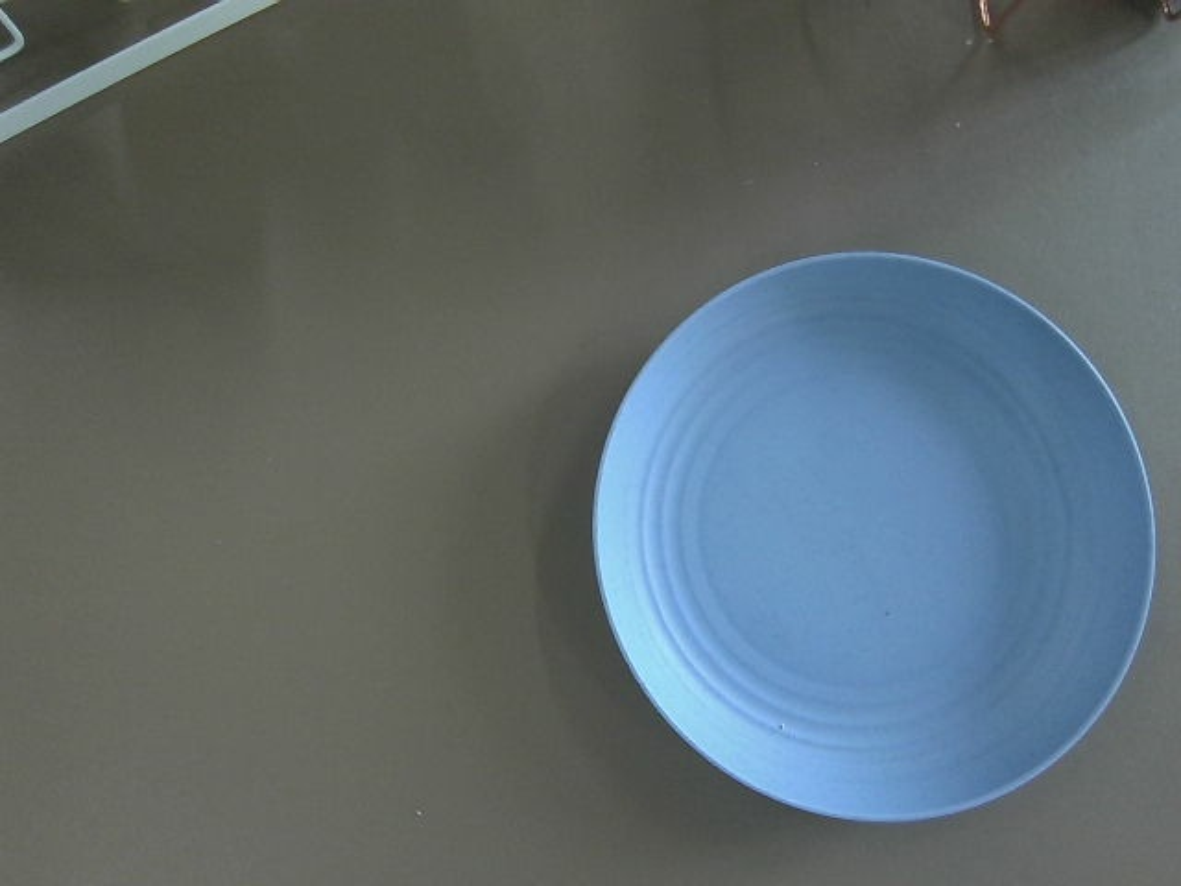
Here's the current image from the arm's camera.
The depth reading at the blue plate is 36.2 cm.
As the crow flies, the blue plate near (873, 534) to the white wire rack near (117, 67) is 38.0 cm.
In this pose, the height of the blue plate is 2.6 cm.
